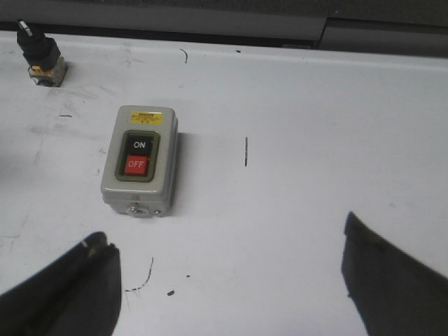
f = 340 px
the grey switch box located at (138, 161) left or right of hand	Left
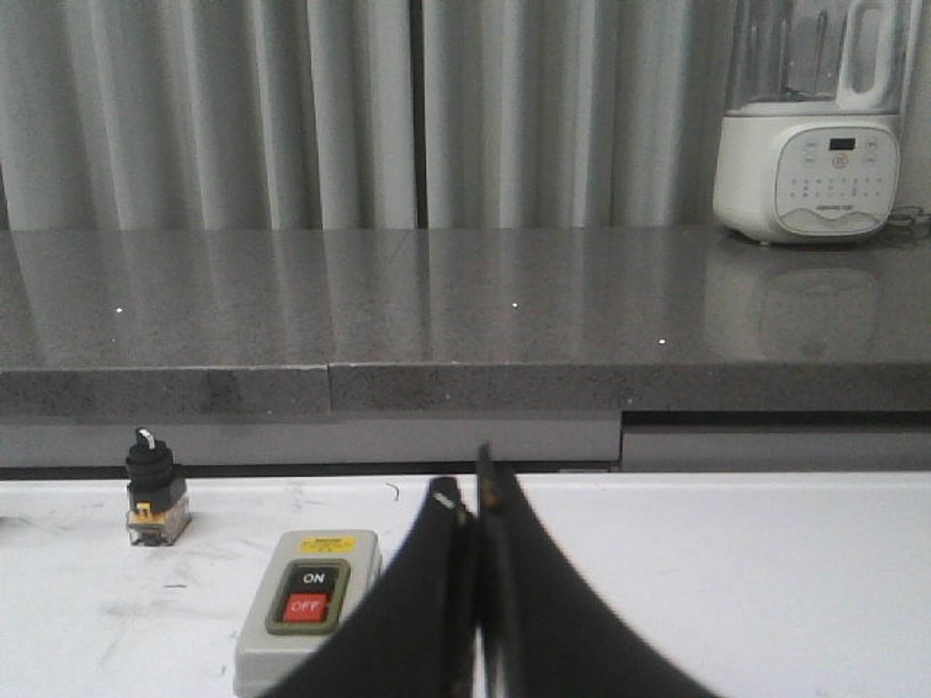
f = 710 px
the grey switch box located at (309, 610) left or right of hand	Left
